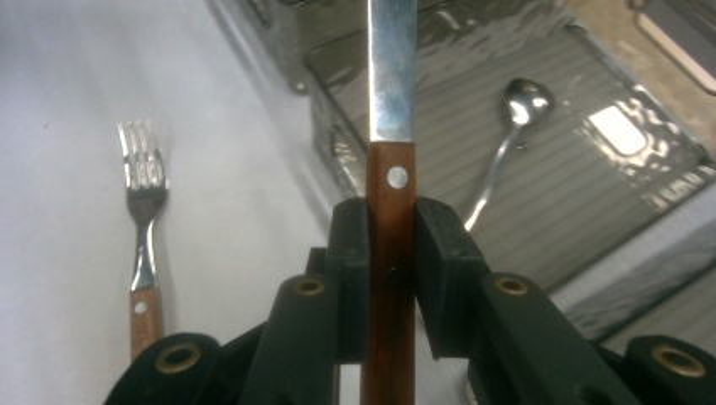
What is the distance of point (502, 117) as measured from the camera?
0.269m

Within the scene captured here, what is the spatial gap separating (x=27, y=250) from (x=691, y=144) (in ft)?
1.470

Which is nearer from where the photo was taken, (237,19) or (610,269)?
(610,269)

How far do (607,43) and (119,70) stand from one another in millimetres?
382

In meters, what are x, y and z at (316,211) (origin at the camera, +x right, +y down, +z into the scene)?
(-0.026, 0.006, 0.230)

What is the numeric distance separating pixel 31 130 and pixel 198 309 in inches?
6.51

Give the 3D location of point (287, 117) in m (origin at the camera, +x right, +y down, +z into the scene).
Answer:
(-0.048, -0.059, 0.256)

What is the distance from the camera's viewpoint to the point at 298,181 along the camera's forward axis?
0.779 ft

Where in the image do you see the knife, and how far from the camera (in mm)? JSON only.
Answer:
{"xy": [392, 83], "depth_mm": 88}

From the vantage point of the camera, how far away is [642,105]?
286 mm

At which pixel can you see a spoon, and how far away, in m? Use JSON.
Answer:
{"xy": [529, 102], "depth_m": 0.276}

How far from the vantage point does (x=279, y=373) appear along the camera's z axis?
0.155 ft

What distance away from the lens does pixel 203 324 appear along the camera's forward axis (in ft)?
0.656

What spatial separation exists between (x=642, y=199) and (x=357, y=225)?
25.9 cm

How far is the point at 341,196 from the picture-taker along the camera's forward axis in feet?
0.774

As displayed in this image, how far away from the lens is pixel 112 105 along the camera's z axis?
248 millimetres

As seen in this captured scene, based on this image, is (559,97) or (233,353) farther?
(559,97)

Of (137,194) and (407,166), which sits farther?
(137,194)

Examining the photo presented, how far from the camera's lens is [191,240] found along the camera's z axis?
21.7 centimetres
